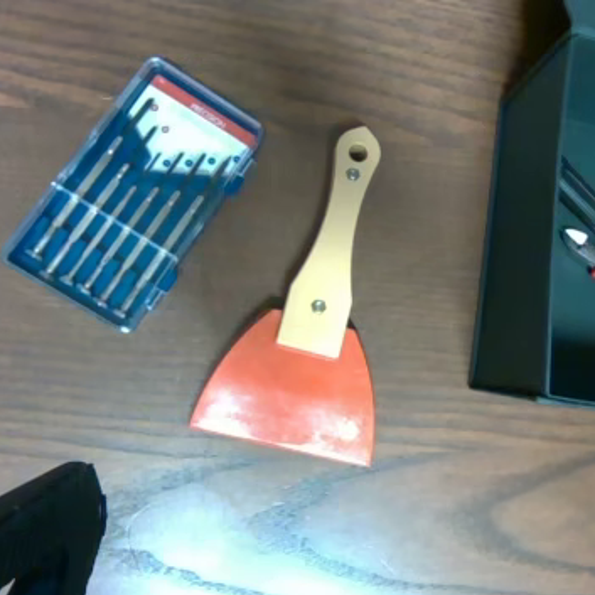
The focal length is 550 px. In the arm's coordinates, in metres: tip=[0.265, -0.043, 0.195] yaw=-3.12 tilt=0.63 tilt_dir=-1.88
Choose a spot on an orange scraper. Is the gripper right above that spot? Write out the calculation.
Orange scraper: at (289, 390)
Going straight down, the gripper lands at: (281, 418)
Gap right in the picture ≈ 0.003 m
Gap up in the picture ≈ 0.015 m
Picture right, in the arm's axes = (cos(yaw), sin(yaw)) = (cos(-3.12), sin(-3.12)) = (-1.000, -0.022)
Picture up, in the arm's axes = (-sin(yaw), cos(yaw)) = (0.022, -1.000)
Move = gap right × picture right + gap up × picture up = 0.003 × (-1.000, -0.022) + 0.015 × (0.022, -1.000) = (-0.003, -0.015) m
New position = tip + move = (0.265, -0.043) + (-0.003, -0.015) = (0.262, -0.058) m
Length of the move = √((-0.003)² + (-0.015)²) = 0.015 m
Lined up (within 0.02 m)? 0.015 < 0.02, so yes
